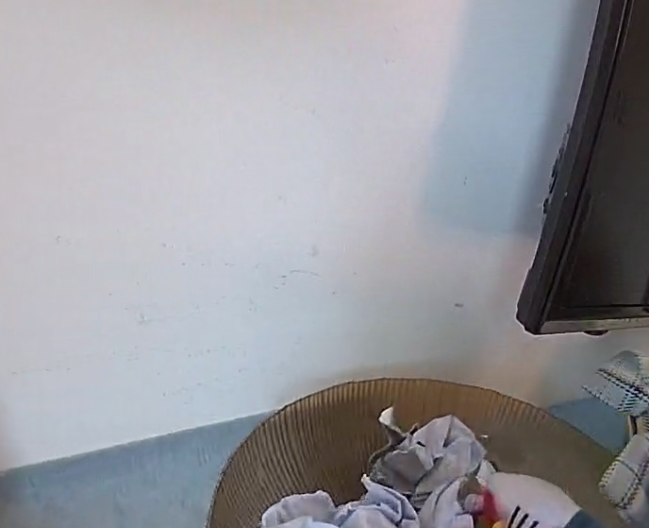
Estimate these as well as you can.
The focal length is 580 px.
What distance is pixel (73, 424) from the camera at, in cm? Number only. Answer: 31.4
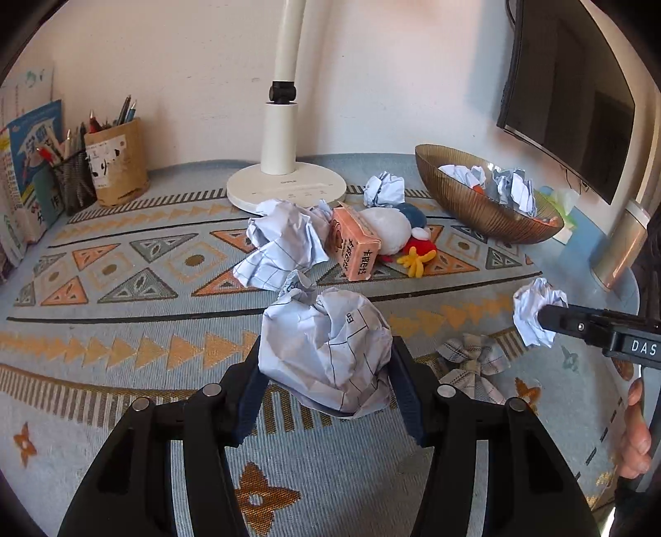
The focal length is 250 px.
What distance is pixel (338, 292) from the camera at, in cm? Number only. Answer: 10.1
